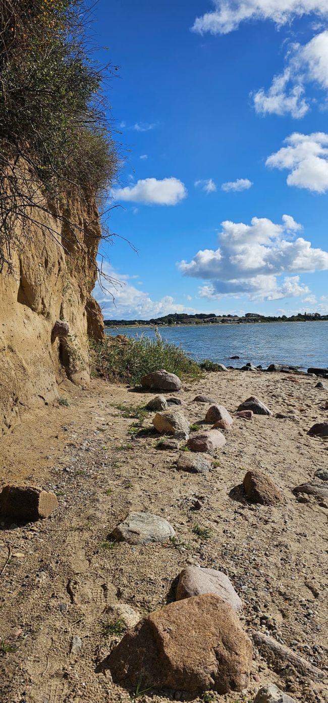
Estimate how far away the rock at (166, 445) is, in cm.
613.3
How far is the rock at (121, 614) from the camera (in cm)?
279.7
